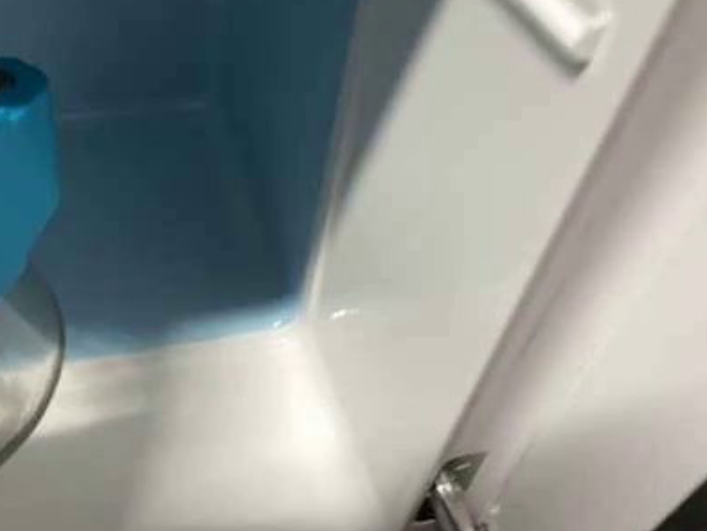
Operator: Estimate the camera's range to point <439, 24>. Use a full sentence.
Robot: Point <439, 24> sits 15.5 cm from the camera.
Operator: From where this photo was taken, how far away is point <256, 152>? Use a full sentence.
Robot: From the viewpoint of this photo, point <256, 152> is 28.9 cm away.
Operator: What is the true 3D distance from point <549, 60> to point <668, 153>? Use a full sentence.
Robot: In the real scene, point <549, 60> and point <668, 153> are separated by 2.3 cm, point to point.
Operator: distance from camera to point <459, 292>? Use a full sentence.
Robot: From the viewpoint of this photo, point <459, 292> is 16.7 cm away.
